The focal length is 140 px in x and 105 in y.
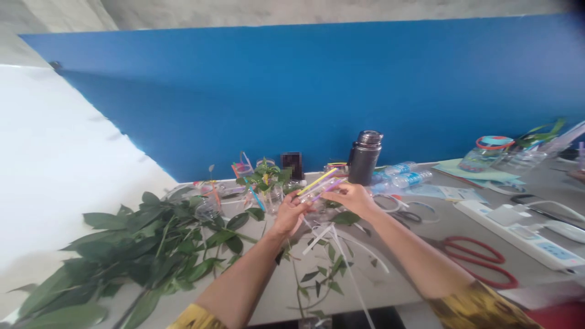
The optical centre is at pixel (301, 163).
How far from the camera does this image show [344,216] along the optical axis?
42.4 cm

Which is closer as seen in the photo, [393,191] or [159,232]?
[159,232]

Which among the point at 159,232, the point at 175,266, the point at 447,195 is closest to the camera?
the point at 175,266

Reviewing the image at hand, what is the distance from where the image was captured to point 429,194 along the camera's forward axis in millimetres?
491

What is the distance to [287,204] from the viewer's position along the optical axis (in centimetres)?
37.4

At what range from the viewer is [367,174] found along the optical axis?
52.2 centimetres

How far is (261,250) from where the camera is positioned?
0.294 metres

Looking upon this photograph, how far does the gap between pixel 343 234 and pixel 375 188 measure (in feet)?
0.794

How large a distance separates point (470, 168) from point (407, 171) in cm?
30.1

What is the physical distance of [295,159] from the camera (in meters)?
0.570

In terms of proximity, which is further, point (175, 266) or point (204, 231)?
point (204, 231)

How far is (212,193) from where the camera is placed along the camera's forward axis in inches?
19.76

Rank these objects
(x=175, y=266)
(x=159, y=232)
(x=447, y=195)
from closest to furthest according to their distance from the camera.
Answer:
(x=175, y=266)
(x=159, y=232)
(x=447, y=195)

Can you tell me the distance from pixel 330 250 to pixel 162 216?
478 millimetres

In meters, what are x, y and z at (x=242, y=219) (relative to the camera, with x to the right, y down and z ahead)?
(-0.172, 0.219, 0.424)

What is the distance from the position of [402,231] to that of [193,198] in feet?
1.709

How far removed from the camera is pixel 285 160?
1.832ft

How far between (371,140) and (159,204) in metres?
0.698

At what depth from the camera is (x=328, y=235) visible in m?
0.369

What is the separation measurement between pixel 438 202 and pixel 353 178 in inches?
10.66

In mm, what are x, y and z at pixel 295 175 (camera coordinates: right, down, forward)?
(-22, 67, 591)

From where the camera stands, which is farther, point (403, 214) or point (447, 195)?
point (447, 195)

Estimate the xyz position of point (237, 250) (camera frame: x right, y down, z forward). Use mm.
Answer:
(-147, 269, 334)
